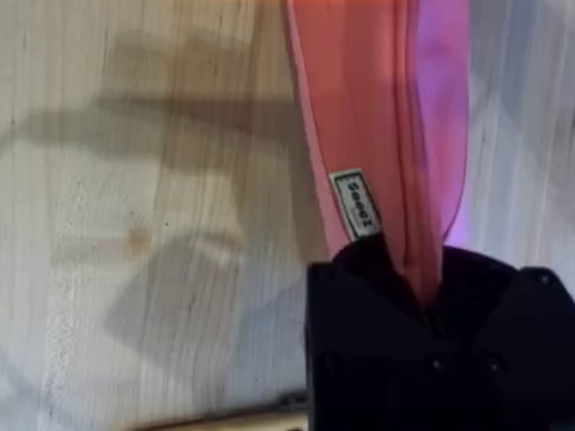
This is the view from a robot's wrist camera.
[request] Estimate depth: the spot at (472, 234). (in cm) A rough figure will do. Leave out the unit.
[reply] 26
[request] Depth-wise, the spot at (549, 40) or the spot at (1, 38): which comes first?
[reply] spot at (1, 38)
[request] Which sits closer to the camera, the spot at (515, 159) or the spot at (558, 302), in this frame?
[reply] spot at (558, 302)
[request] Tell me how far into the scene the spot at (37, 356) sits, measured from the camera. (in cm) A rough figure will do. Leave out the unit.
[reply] 22
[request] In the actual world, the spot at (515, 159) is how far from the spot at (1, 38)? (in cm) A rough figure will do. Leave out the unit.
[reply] 28
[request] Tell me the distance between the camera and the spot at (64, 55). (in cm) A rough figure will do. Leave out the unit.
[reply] 22
